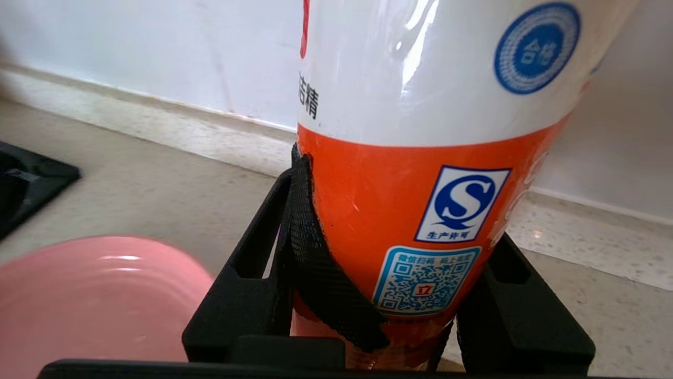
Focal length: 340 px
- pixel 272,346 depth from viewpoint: 6.0 centimeters
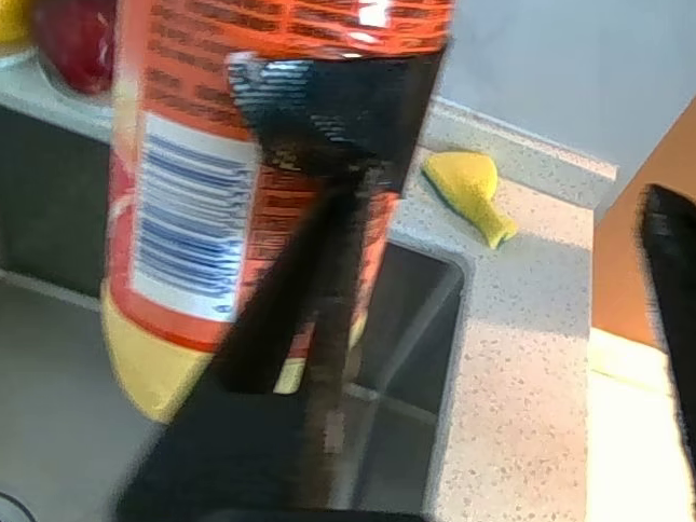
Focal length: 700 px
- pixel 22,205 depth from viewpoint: 58.2 centimeters
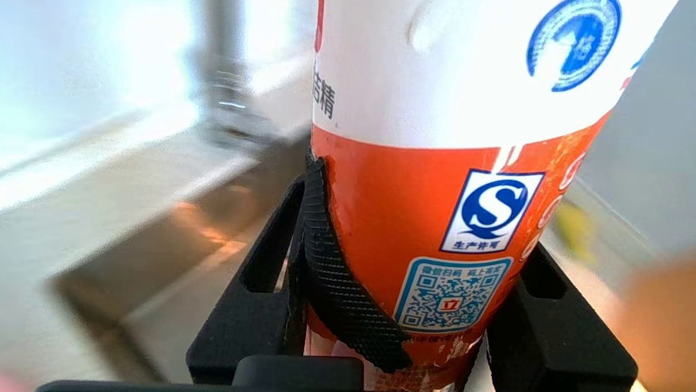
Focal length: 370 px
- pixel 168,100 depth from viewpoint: 44.1 centimeters
